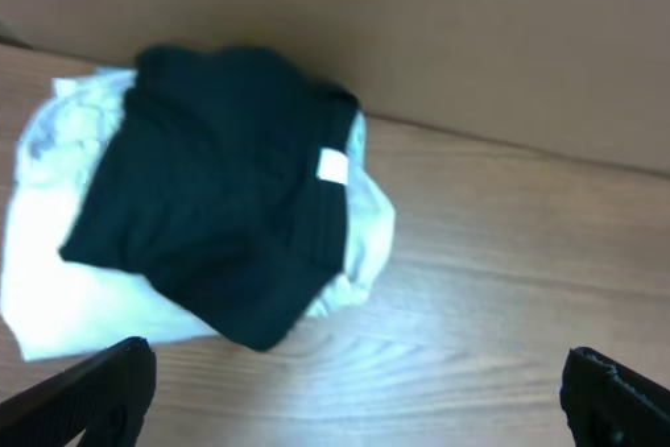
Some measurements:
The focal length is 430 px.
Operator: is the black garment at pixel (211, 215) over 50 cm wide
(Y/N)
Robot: N
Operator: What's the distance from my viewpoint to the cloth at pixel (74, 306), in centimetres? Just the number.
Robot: 32.1
